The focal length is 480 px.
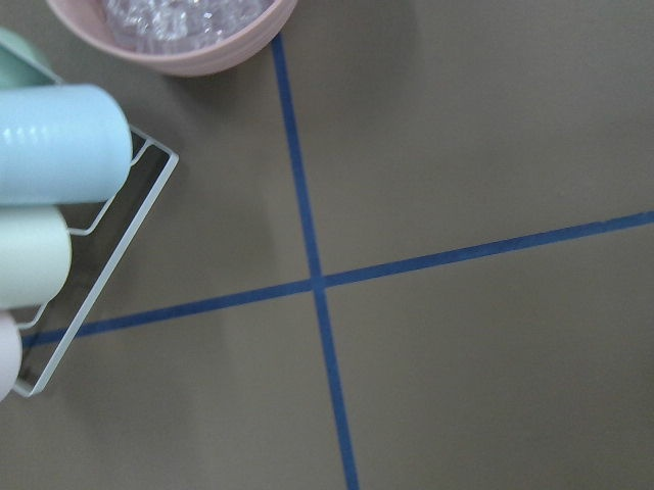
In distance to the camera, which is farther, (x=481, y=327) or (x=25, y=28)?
(x=25, y=28)

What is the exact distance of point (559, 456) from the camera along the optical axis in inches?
14.61

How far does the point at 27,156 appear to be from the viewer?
0.26m

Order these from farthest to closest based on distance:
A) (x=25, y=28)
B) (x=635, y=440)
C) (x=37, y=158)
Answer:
(x=25, y=28), (x=635, y=440), (x=37, y=158)

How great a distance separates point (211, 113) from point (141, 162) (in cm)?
7.1

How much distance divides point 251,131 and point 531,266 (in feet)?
0.84

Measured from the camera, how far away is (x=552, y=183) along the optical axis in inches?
15.14

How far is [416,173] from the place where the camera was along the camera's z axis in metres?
0.39

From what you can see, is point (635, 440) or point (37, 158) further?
point (635, 440)

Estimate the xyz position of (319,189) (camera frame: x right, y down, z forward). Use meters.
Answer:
(-0.007, -0.049, 0.394)

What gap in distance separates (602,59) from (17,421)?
57.0cm

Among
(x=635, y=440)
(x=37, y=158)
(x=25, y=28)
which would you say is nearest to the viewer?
(x=37, y=158)

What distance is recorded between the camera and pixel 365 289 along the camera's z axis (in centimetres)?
38.7

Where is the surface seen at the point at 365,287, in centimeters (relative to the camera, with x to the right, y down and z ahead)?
(3.1, 3.2, 38.8)

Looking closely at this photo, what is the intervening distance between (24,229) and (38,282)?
0.03 m

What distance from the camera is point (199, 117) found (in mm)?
403

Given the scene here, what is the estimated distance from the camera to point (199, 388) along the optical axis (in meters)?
0.39

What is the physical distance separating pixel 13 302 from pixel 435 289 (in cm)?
29.7

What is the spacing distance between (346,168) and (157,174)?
15.8 centimetres

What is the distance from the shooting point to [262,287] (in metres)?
0.39

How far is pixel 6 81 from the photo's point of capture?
0.28 meters

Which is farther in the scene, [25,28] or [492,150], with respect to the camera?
[25,28]

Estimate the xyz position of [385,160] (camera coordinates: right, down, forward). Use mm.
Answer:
(48, -72, 393)
